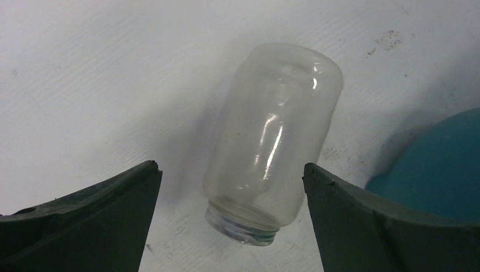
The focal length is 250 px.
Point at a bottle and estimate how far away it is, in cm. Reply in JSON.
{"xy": [287, 85], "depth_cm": 21.5}
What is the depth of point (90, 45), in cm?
18.9
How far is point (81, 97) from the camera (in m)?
0.19
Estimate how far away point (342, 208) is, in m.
0.09
